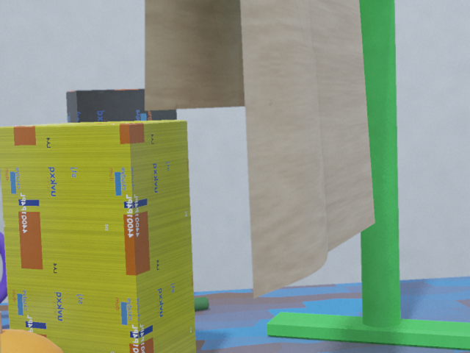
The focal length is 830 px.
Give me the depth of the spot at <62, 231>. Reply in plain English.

The estimated depth of the spot at <62, 231> from the camera is 46.5 cm.

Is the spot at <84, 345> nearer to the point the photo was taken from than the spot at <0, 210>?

yes

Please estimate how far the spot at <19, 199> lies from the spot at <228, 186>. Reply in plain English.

In the real scene, the spot at <19, 199> and the spot at <228, 186> are separated by 255.7 cm, point to point.

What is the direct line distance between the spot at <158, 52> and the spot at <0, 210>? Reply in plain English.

Measured in 3D, the distance from the spot at <158, 52> to the spot at <0, 210> is 307.6 cm.

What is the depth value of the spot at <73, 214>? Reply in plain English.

The spot at <73, 214> lies at roughly 46.1 cm from the camera.

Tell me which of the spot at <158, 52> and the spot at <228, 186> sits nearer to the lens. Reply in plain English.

Looking at the spot at <158, 52> and the spot at <228, 186>, what sits nearer the lens is the spot at <158, 52>.

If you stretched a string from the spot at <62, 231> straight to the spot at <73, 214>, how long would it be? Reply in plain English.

The spot at <73, 214> lies at a distance from the spot at <62, 231> of about 1.3 cm.

